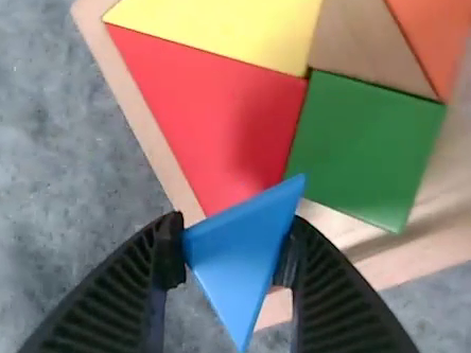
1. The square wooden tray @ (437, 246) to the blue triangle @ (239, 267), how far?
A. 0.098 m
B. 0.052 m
B
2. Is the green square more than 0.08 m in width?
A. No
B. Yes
A
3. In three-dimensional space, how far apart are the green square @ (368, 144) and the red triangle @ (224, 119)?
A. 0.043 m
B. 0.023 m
A
